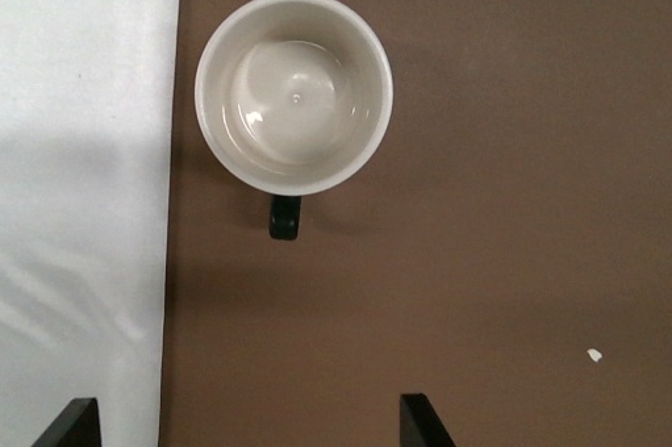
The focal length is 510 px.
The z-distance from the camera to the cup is 0.321 m.
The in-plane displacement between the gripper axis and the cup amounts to 0.019 m right and 0.129 m up.
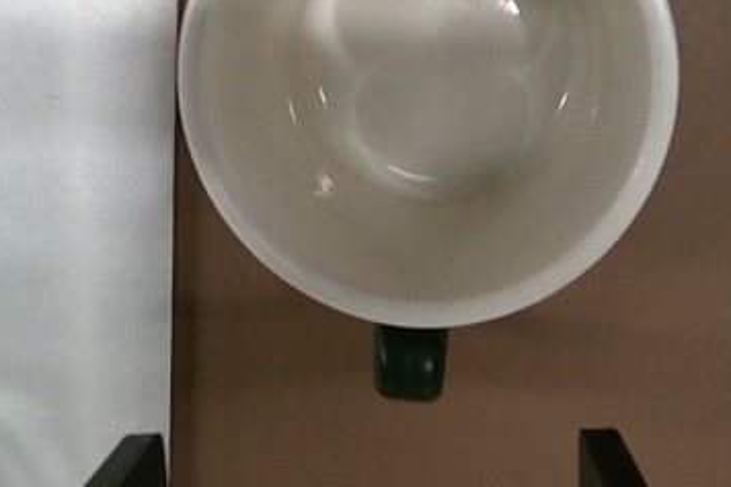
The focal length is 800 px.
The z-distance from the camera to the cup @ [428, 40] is 0.231 m.
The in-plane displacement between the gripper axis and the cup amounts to 0.012 m right and 0.087 m up.
